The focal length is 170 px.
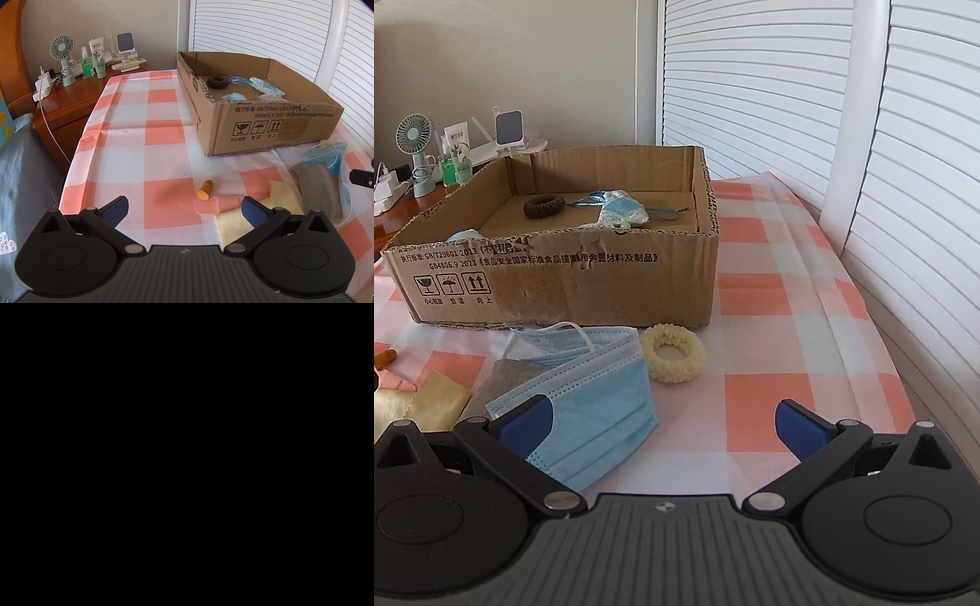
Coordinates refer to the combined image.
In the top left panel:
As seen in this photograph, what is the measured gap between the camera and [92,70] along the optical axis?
0.551m

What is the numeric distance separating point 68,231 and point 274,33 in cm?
71.2

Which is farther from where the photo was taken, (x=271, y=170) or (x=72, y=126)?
(x=72, y=126)

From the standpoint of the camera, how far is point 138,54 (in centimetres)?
80.6

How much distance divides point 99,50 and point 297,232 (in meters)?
0.675

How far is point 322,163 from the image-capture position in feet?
0.604

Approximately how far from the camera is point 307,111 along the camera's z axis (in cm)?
18.2

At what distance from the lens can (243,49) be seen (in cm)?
60.1

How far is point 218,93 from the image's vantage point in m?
0.304

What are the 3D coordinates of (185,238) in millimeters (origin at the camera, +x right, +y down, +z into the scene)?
(0, 75, 148)

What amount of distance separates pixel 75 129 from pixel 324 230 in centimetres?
60.9

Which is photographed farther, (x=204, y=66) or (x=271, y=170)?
(x=204, y=66)

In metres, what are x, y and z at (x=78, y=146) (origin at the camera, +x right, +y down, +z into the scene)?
(-0.161, -0.015, 0.229)

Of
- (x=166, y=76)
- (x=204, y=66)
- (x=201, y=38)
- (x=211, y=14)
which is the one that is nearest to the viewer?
(x=204, y=66)

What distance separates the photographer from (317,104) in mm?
176

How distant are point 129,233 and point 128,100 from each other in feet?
0.816

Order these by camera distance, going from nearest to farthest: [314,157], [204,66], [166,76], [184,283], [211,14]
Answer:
[184,283], [314,157], [204,66], [166,76], [211,14]

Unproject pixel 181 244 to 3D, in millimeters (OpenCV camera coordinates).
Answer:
(-3, 80, 144)

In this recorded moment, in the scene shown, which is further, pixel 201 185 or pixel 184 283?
pixel 201 185

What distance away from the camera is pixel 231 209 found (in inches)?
6.51

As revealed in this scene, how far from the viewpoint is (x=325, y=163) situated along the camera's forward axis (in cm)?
18.4

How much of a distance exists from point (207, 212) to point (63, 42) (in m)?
0.726

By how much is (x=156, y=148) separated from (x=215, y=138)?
0.079m
